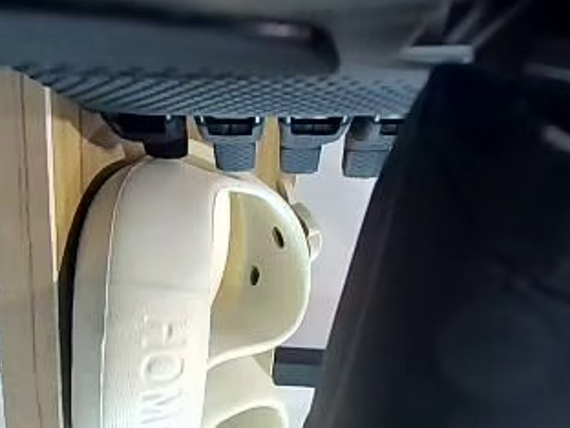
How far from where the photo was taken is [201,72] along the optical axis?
0.063 metres

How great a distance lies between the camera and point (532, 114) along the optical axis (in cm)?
4.8

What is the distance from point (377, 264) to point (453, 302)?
1.0 cm

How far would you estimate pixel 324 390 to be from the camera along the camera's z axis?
6.9 centimetres

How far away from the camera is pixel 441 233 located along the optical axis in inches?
2.08

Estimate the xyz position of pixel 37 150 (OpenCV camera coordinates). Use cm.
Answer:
(-3.9, -1.0, 8.5)

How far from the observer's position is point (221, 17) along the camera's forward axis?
5.1 centimetres

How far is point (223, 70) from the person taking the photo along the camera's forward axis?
0.205 ft

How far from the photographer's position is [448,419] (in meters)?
0.050

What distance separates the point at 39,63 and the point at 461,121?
0.048m

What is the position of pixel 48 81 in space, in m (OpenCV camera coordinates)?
(-0.031, -0.017, 0.072)

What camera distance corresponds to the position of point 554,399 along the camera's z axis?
0.159ft

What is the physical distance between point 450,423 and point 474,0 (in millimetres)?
38

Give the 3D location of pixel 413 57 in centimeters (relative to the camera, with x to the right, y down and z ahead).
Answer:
(1.3, -1.5, 5.5)

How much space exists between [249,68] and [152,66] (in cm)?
1.1

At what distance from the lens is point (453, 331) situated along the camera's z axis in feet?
0.168

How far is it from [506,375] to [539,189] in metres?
0.017
